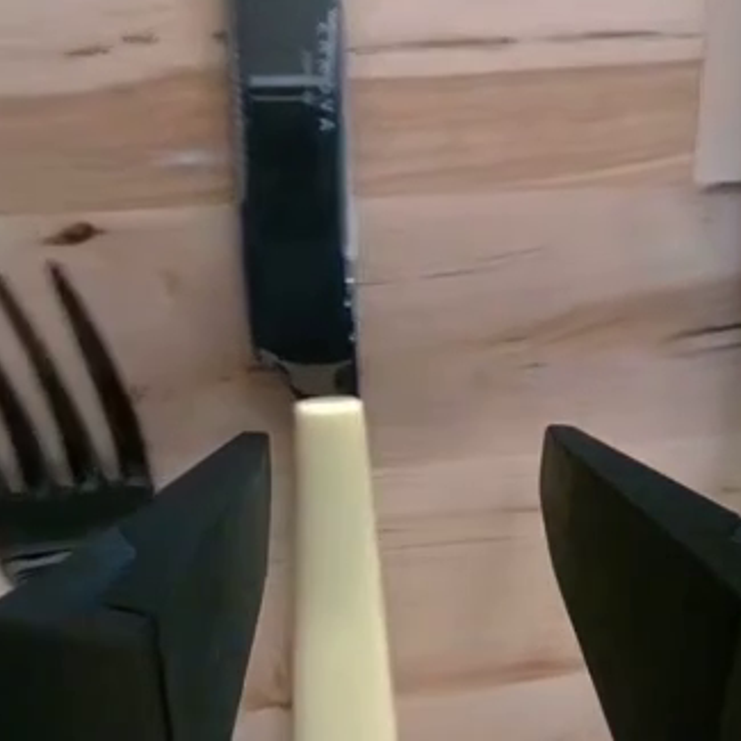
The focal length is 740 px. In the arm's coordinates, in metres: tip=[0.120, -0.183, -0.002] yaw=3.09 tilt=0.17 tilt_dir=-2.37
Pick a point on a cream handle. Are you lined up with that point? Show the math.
Cream handle: pixel (336, 571)
Where the gripper would land: (401, 451)
Gap right in the image ≈ -0.010 m
Gap up in the image ≈ -0.019 m
Image right, in the arm's axes = (cos(yaw), sin(yaw)) = (cos(3.09), sin(3.09)) = (-0.999, 0.052)
Image up, in the arm's axes = (-sin(yaw), cos(yaw)) = (-0.052, -0.999)
Move = gap right * image right + gap up * image up = -0.010 * (-0.999, 0.052) + (-0.019) * (-0.052, -0.999) = (0.011, 0.018) m
Target = tip + move = (0.120, -0.183) + (0.011, 0.018) = (0.131, -0.165) m
Distance to move = sqrt(0.011^2 + 0.018^2) = 0.021 m
Lined up (within 0.02 m)? 0.021 >= 0.02, so no
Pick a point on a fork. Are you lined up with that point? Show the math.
Fork: pixel (17, 411)
Where the gripper would land: (401, 451)
Gap right in the image ≈ -0.054 m
Gap up in the image ≈ 0.008 m
Image right, in the arm's axes = (cos(yaw), sin(yaw)) = (cos(3.09), sin(3.09)) = (-0.999, 0.052)
Image up, in the arm's axes = (-sin(yaw), cos(yaw)) = (-0.052, -0.999)
Move = gap right * image right + gap up * image up = -0.054 * (-0.999, 0.052) + 0.008 * (-0.052, -0.999) = (0.054, -0.011) m
Target = tip + move = (0.120, -0.183) + (0.054, -0.011) = (0.174, -0.194) m
Distance to move = sqrt(0.054^2 + (-0.011)^2) = 0.055 m
Lined up (within 0.02 m)? 0.055 >= 0.02, so no
